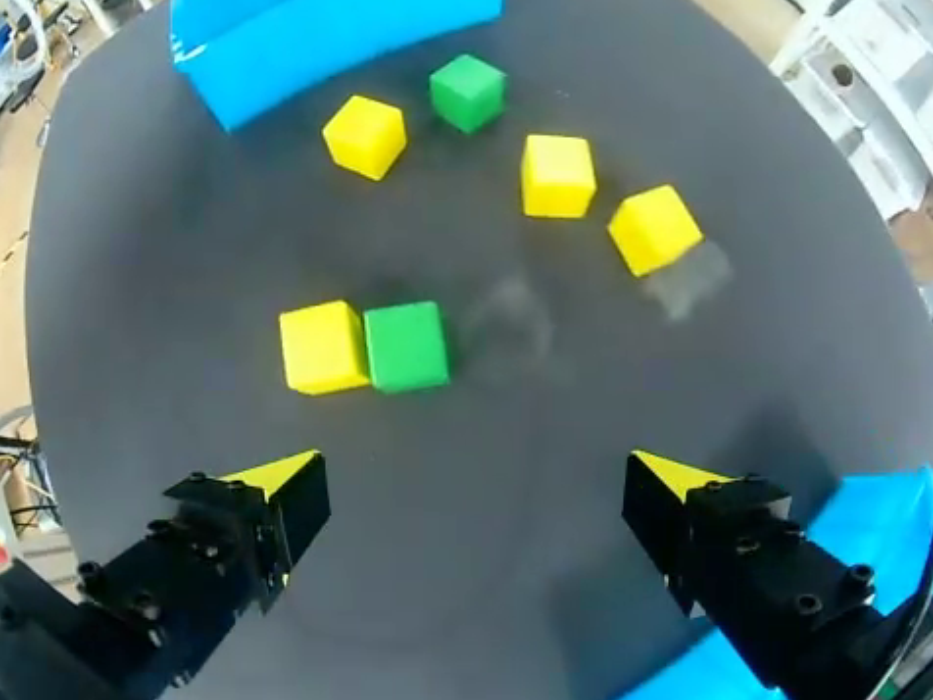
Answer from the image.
Does the green cube near 410,346 measure wider than 70 millimetres across? no
Tell me the distance between the camera and the green cube near 410,346. Report lengths in mm. Don't use digits. one hundred fifty-four millimetres
